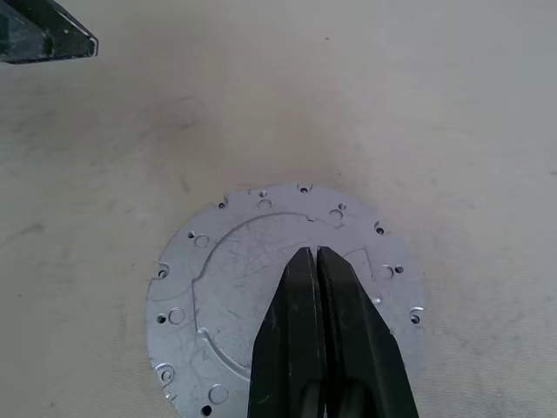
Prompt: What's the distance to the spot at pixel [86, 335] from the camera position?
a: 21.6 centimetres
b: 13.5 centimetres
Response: b

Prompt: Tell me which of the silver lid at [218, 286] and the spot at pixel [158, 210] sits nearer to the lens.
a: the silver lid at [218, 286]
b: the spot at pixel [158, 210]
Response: a

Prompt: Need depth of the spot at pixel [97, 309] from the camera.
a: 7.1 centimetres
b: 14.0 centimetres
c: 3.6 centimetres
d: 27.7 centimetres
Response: b

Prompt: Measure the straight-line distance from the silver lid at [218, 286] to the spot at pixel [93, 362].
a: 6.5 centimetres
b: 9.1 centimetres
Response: a

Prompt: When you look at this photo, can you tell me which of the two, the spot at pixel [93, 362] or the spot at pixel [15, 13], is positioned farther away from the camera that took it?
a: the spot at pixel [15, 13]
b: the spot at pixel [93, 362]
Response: b

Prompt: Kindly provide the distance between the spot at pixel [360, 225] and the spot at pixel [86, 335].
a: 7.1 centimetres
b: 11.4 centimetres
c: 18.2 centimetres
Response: b

